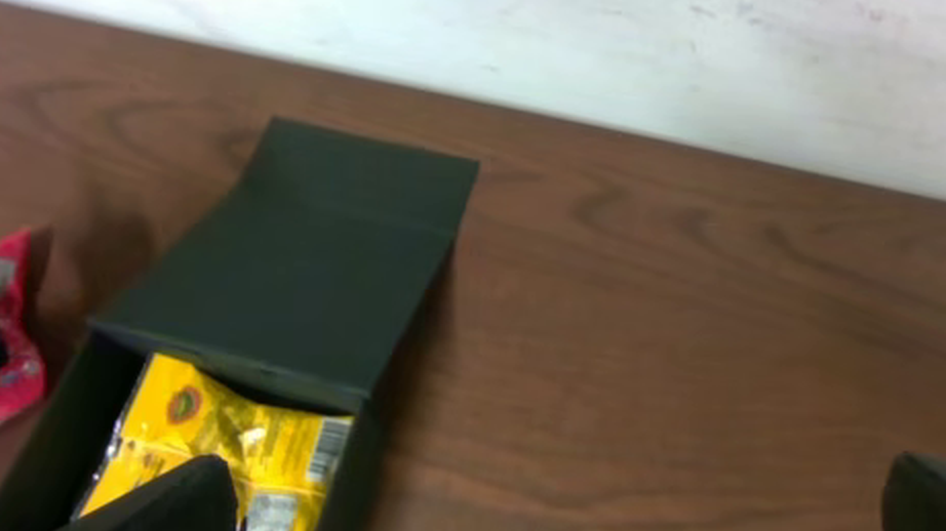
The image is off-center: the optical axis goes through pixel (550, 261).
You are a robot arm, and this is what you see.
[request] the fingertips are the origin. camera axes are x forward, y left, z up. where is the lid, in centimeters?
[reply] [39.2, 19.7, 0.9]
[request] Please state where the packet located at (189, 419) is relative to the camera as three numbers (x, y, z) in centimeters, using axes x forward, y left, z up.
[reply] [44.7, 24.3, -10.7]
